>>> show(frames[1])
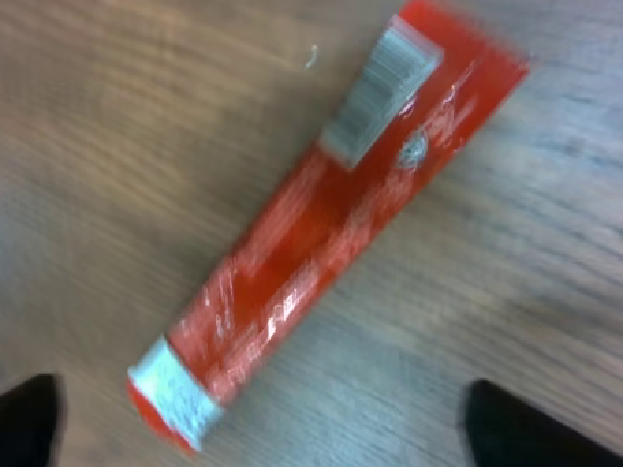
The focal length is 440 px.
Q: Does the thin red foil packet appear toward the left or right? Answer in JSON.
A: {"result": "right"}
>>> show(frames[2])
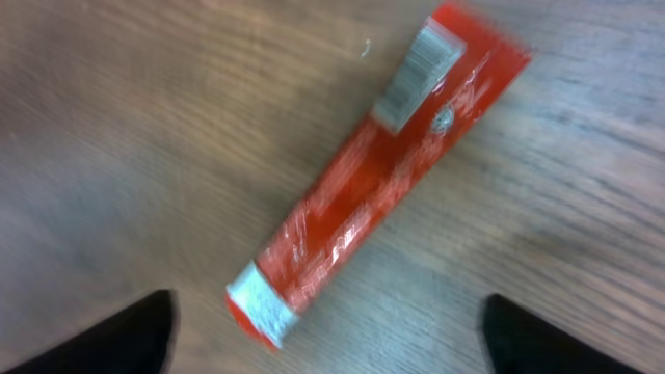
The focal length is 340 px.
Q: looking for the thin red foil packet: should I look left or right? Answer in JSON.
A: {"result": "right"}
